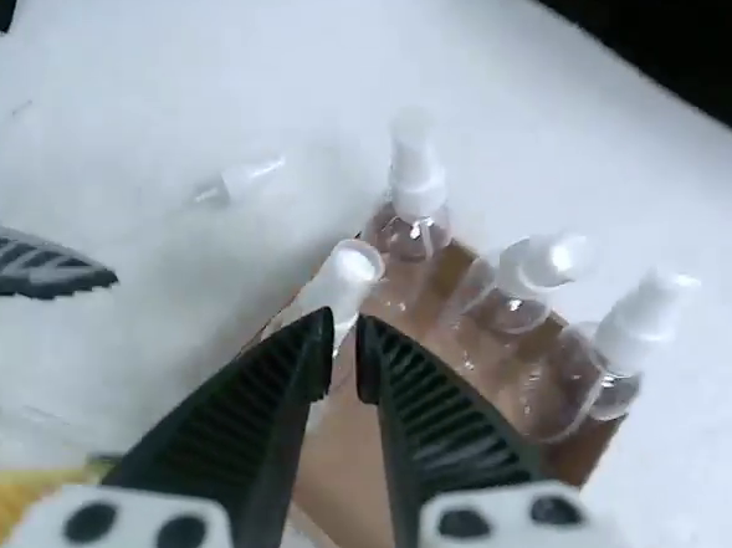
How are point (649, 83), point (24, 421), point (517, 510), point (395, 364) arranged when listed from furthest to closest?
point (649, 83), point (24, 421), point (395, 364), point (517, 510)

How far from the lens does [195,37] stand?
0.422 metres

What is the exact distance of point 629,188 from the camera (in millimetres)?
395

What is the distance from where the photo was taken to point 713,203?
394mm

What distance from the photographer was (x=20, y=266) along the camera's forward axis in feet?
0.385

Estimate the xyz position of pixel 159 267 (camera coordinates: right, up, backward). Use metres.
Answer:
(-0.123, 0.004, -0.333)

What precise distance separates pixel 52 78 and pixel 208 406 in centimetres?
38.1

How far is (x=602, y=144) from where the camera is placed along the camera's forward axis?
0.412 metres

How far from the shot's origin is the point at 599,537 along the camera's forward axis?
3.04 inches

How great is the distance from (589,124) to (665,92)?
3.12 inches

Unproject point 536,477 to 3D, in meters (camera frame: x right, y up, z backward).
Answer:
(0.026, -0.031, -0.087)

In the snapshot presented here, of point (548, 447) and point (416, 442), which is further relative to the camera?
point (548, 447)

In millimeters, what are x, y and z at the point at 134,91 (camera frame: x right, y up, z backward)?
(-163, 129, -392)

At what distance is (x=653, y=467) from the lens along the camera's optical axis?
307 mm

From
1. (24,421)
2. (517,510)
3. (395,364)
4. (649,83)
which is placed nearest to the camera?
(517,510)

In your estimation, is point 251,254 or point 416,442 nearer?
point 416,442

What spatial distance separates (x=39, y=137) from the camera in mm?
366

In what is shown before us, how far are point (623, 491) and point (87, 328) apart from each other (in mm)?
300

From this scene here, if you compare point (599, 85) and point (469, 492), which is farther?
point (599, 85)

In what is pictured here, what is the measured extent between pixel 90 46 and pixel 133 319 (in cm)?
22.4

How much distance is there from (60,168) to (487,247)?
278mm

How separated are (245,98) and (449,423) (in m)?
0.350

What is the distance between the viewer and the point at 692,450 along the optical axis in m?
0.313
